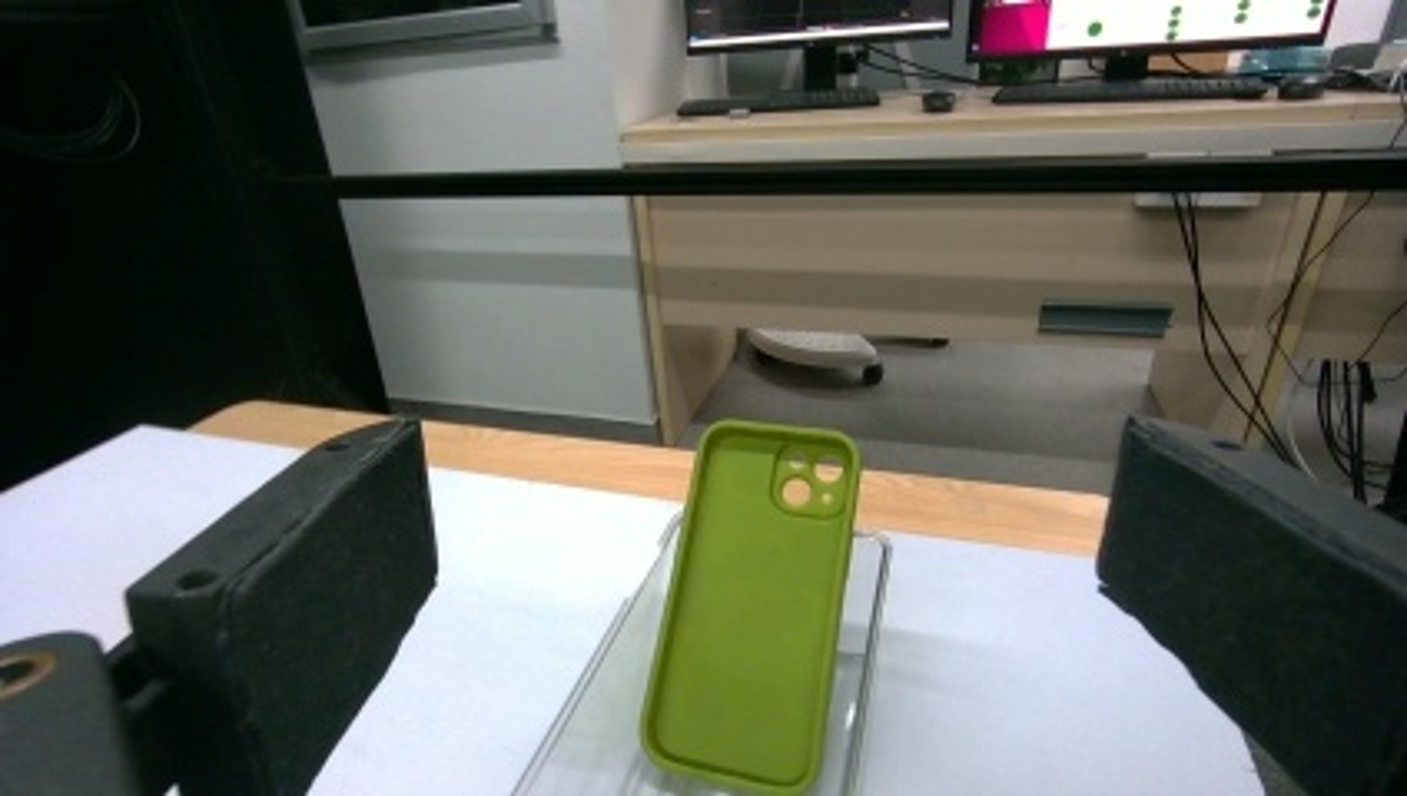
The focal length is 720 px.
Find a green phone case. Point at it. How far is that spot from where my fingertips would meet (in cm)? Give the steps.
Where the fingertips would meet: at (759, 439), depth ≈ 11.2 cm
Green phone case: at (744, 651), depth ≈ 30.5 cm
Ahead = object depth − fingertip depth = 30.5 − 11.2 = 19.3 cm
Right of the fingertips ≈ 0.9 cm
Down from the fingertips ≈ 10.1 cm
Straight-line distance = √(ahead² + right² + down²) = √(19.3² + 0.9² + 10.1²) = 21.8 cm
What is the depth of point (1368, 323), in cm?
118.7
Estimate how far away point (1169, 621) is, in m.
0.082
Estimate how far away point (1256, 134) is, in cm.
109.8
